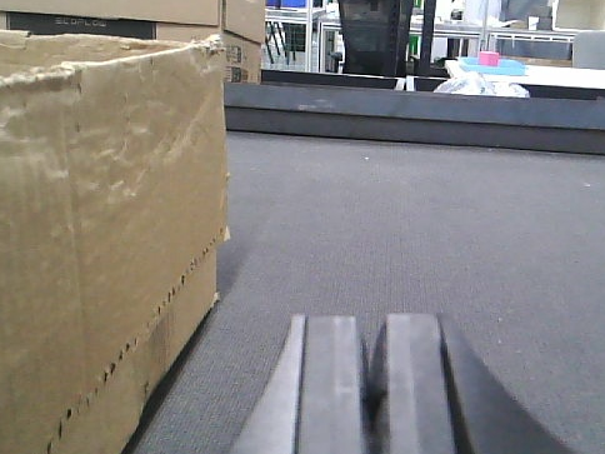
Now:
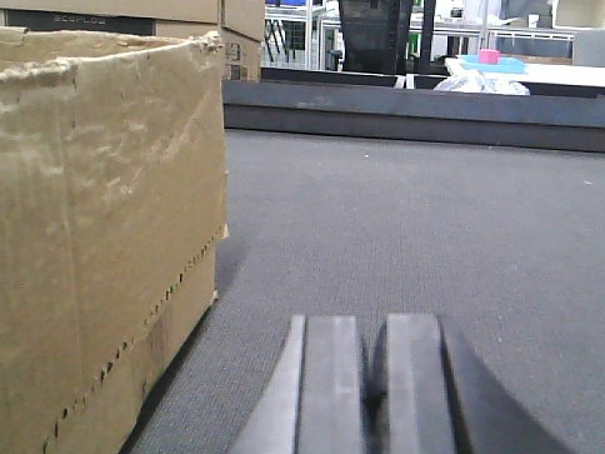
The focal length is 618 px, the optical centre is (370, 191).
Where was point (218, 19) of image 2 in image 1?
[219, 21]
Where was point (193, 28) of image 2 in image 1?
[194, 30]
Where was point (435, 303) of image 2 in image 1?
[435, 304]
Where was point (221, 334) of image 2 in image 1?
[223, 336]
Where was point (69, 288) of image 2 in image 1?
[73, 290]
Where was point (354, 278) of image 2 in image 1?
[354, 280]
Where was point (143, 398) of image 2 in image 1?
[145, 399]
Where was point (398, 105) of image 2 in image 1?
[398, 108]
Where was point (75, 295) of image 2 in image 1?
[79, 297]
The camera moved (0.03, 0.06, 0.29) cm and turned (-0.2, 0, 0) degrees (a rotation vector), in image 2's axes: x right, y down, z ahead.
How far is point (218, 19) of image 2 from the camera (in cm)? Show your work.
Same point in image 1: (219, 21)
Lens distortion: small
Corrected for the turn = (219, 21) rotated by (0.2, 0, 0) degrees = (219, 19)
Disparity in x = 219 - 218 = 1 px, too small to triangulate
Depth ≈ 109.0 cm
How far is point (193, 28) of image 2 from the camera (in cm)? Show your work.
Same point in image 1: (194, 30)
Lens distortion: small
Corrected for the turn = (194, 30) rotated by (0.2, 0, 0) degrees = (194, 28)
Disparity in x = 194 - 193 = 1 px, too small to triangulate
Depth ≈ 108.8 cm
